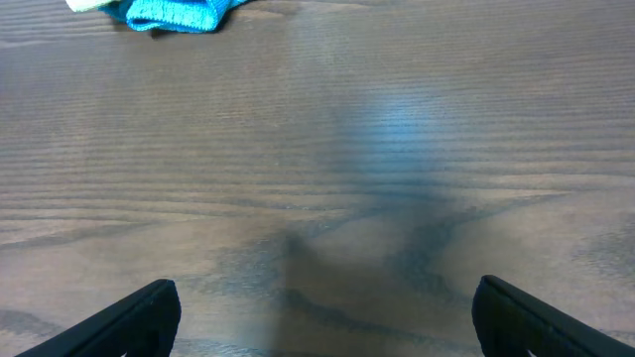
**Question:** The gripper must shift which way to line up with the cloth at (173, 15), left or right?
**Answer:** left

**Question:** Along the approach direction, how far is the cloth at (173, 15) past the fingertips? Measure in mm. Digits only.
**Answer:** 213

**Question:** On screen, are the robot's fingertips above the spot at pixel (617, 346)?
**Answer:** yes

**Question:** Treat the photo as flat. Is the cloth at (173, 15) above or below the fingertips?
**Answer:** above

